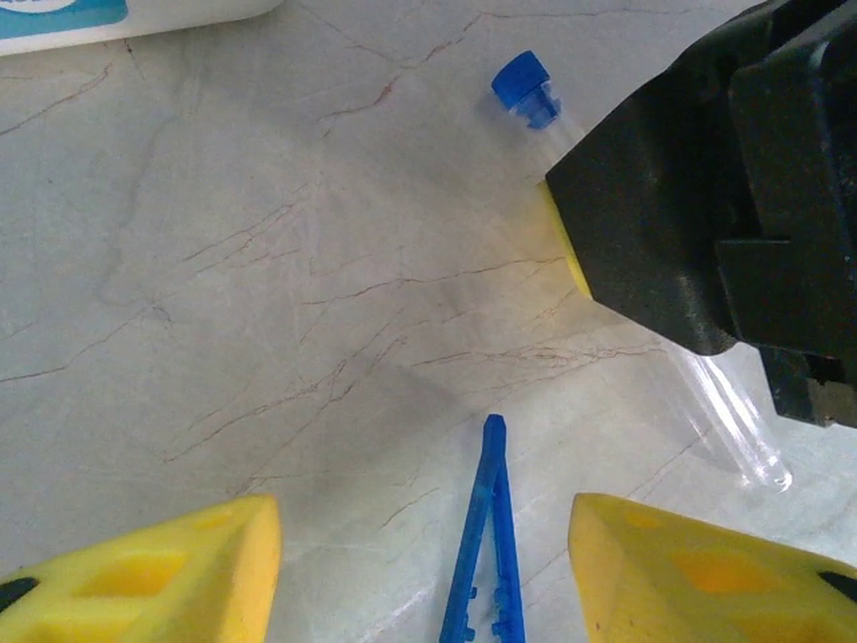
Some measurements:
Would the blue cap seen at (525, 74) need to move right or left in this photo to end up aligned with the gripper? left
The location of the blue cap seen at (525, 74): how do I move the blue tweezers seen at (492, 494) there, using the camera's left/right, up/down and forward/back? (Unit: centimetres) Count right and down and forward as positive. +1.1, -11.9, +0.6
